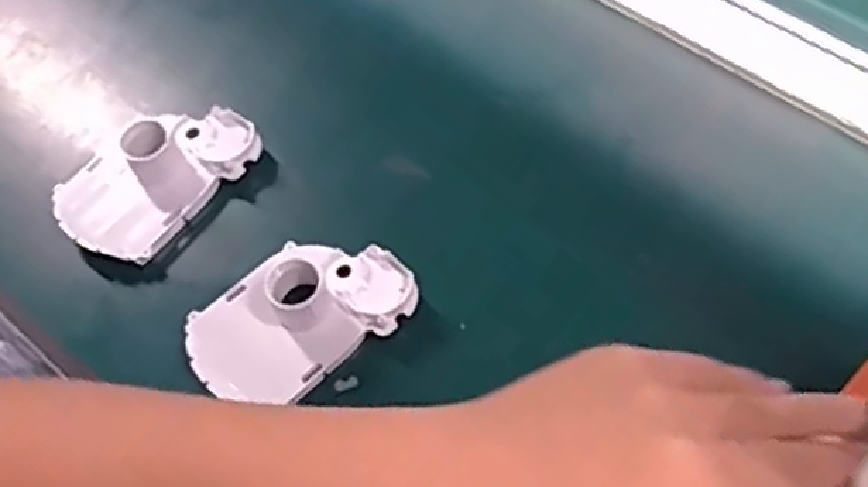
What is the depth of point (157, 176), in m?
0.471
